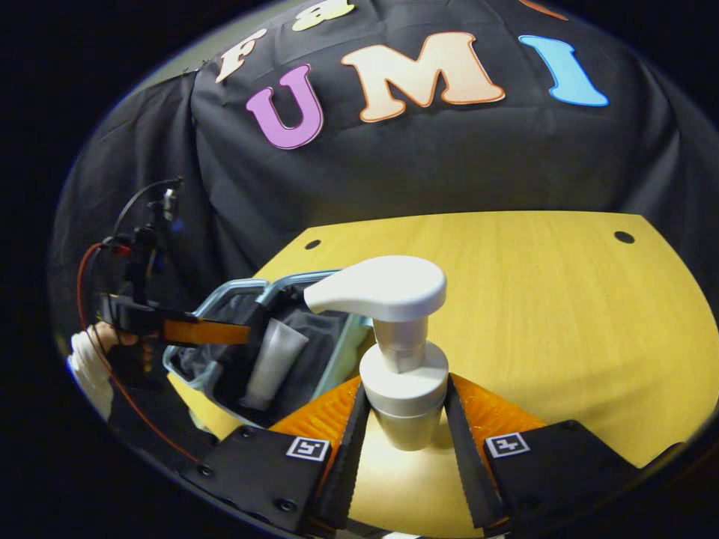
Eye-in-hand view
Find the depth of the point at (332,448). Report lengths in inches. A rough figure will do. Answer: 3 inches
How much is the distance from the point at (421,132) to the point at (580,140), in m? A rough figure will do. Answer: 0.43 metres
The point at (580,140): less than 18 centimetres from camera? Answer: No
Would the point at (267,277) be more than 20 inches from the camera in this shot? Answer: Yes
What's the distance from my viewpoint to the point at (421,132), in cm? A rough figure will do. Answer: 52 centimetres
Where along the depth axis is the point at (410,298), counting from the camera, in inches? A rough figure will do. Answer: 3 inches
